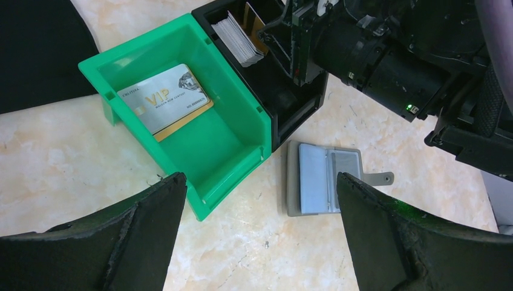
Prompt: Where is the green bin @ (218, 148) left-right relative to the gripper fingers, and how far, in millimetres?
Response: left by 54 millimetres

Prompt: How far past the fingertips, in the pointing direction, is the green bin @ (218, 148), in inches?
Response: around 5.1 inches

